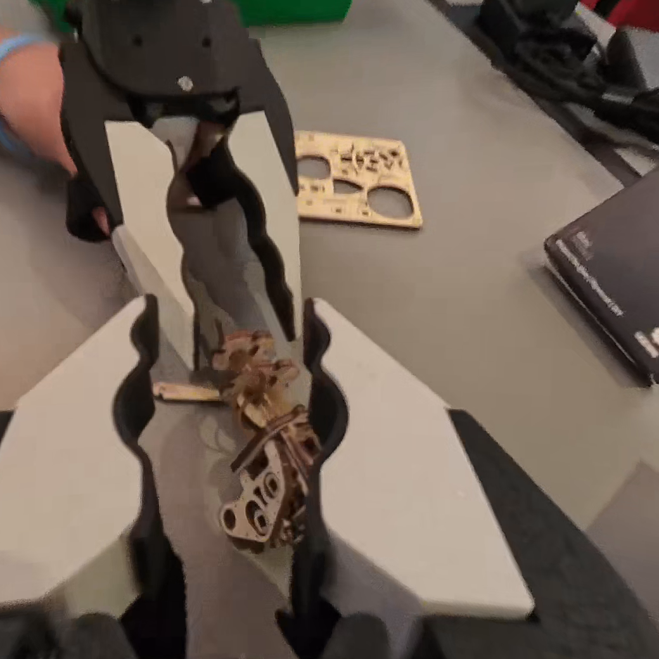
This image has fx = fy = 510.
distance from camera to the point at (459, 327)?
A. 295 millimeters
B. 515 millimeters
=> A. 295 millimeters
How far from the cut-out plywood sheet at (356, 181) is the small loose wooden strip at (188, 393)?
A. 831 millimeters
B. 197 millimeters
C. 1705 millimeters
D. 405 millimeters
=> B. 197 millimeters
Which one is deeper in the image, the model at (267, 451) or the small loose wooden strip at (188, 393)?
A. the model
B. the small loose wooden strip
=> B. the small loose wooden strip
